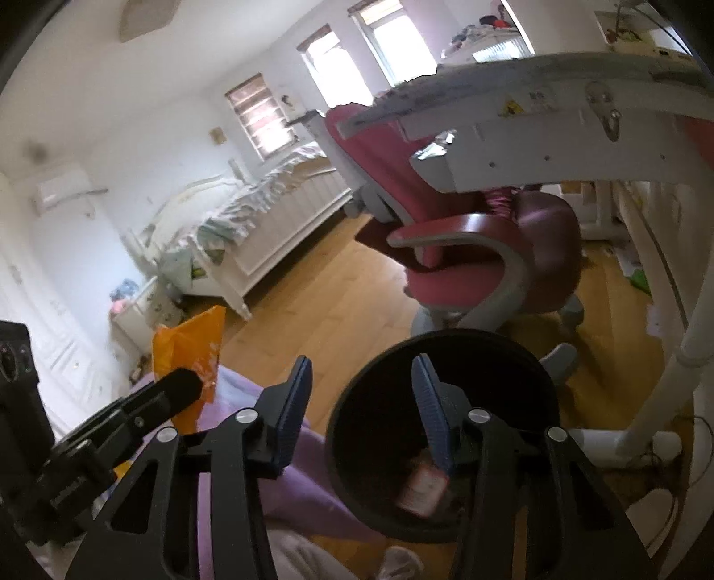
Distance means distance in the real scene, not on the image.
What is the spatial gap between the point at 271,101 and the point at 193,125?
4.061 feet

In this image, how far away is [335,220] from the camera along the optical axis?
8.652ft

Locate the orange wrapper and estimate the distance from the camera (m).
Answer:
[192,348], 0.142 m

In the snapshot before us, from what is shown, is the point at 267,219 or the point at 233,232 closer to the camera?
the point at 233,232

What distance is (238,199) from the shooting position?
174.9 cm

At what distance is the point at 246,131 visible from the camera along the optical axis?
341.8 cm

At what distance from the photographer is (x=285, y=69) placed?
2.91 meters

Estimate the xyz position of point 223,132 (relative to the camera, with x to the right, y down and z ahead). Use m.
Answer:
(-2.062, -2.514, 3.279)

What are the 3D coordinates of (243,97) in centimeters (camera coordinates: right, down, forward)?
(-177.4, -309.8, 314.7)

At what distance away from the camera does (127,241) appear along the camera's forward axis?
2449 millimetres

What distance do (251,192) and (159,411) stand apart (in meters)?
1.97

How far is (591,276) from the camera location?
78.5cm

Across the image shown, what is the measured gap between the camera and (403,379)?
1.359 feet

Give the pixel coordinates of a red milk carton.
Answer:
(422, 486)

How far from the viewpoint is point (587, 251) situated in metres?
0.88

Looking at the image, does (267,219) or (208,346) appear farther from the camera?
(267,219)

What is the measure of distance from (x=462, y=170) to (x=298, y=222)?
1997 millimetres

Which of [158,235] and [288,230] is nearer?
[288,230]

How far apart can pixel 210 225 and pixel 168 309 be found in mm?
1496
